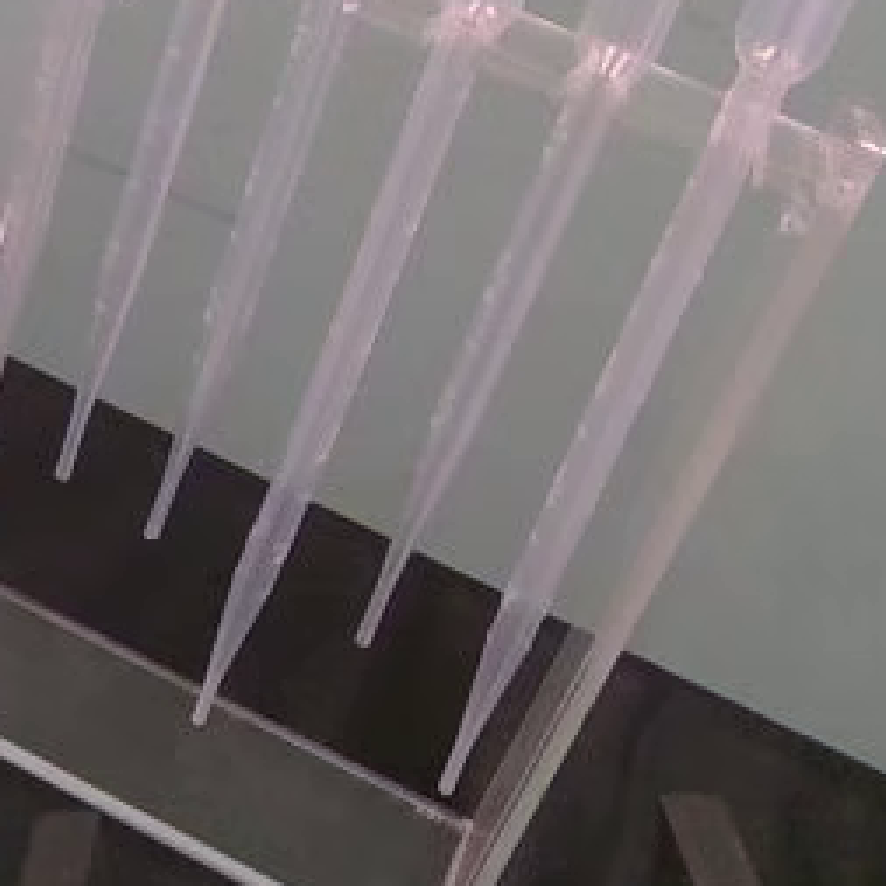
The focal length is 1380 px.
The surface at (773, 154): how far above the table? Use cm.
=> 18.0
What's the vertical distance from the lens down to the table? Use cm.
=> 22.3
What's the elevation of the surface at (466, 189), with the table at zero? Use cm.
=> 3.5
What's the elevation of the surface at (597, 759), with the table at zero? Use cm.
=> 0.0
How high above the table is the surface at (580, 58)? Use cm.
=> 18.3
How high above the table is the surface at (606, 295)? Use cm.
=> 2.0
